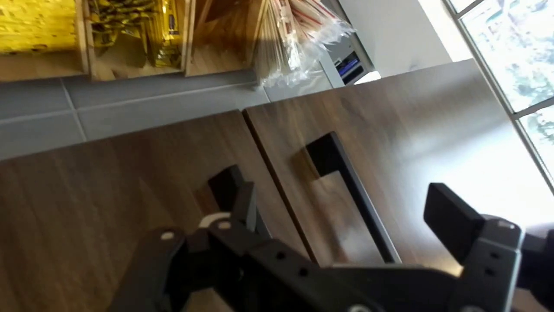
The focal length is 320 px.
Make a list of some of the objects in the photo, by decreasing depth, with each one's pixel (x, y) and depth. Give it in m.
- window: [511, 41]; 2.210 m
- wooden compartment organizer: [223, 37]; 0.727 m
- yellow packet: [169, 53]; 0.621 m
- wooden compartment organizer: [115, 63]; 0.568 m
- yellow packet: [133, 31]; 0.555 m
- yellow packet: [106, 39]; 0.532 m
- wooden compartment organizer: [23, 66]; 0.472 m
- yellow packet: [30, 25]; 0.438 m
- wooden cabinet: [401, 134]; 0.391 m
- wooden cabinet: [73, 219]; 0.179 m

